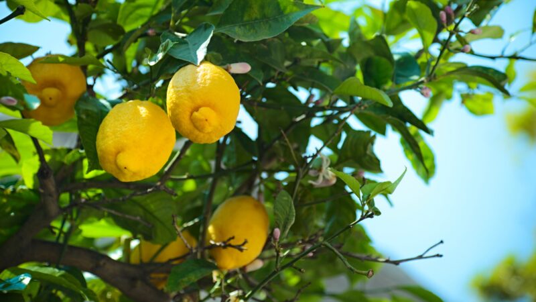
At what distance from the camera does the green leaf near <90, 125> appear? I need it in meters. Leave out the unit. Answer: 0.932
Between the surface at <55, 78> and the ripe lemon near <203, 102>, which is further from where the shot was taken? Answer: surface at <55, 78>
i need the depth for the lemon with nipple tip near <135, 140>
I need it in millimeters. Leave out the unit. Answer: 844
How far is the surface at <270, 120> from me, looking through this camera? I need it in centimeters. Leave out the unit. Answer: 114.3
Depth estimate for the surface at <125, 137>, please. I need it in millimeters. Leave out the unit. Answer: 843
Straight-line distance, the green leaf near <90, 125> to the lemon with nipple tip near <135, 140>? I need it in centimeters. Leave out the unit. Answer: 10.7
